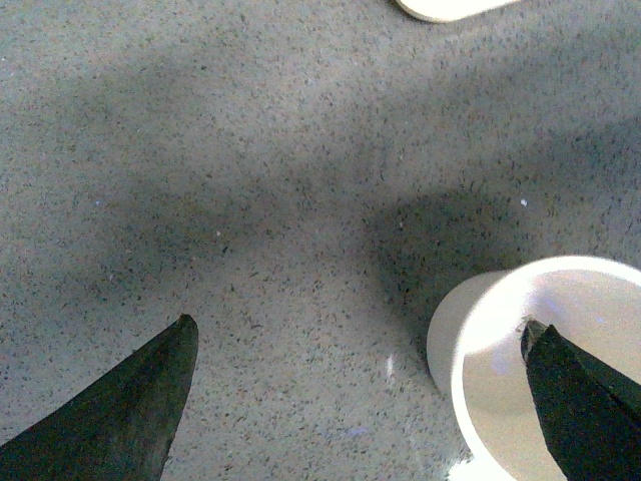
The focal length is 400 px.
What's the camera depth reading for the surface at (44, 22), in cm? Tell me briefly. 29.4 cm or so.
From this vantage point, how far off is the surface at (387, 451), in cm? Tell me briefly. About 22.5 cm.
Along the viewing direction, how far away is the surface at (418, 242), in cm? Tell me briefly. Close to 24.1 cm.
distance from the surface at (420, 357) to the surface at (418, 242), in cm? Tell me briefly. My estimate is 6.7 cm.
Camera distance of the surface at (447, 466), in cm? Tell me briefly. It's about 22.2 cm away.
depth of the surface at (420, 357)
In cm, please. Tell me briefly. Approximately 23.1 cm.
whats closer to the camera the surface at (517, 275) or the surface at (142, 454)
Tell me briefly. That's the surface at (142, 454).
